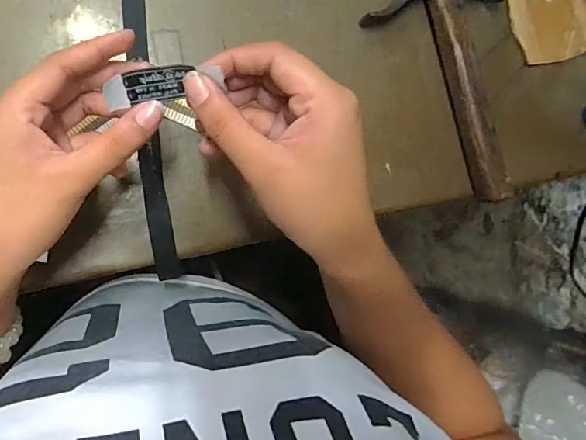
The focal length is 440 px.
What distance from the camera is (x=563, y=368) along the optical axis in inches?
28.04

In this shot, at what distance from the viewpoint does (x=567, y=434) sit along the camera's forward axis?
667 mm

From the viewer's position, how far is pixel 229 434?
0.20 meters

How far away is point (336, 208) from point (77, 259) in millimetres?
190

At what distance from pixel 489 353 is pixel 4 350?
2.209 feet

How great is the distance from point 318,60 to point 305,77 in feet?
0.52

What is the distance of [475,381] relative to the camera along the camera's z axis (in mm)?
327

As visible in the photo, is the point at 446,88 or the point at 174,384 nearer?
the point at 174,384

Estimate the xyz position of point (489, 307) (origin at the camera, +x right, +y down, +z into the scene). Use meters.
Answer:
(0.277, 0.120, 0.730)

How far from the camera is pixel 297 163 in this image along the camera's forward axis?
204 millimetres

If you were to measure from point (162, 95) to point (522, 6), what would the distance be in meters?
0.34

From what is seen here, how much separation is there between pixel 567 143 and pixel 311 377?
0.32 m

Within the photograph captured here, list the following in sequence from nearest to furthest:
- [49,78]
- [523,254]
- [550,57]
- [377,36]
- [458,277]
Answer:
[49,78]
[377,36]
[550,57]
[523,254]
[458,277]

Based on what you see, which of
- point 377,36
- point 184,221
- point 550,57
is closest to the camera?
point 184,221

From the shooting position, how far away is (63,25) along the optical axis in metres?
0.28

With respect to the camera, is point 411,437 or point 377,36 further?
point 377,36

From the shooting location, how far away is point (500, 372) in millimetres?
723

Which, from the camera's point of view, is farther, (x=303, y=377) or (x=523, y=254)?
(x=523, y=254)

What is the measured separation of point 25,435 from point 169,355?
73 mm

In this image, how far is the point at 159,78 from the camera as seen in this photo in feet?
0.69

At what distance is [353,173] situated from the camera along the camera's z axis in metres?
0.21

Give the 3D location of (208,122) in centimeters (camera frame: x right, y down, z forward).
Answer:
(-4.1, -4.7, 20.5)

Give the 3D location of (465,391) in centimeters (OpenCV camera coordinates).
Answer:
(10.4, 10.4, 31.9)
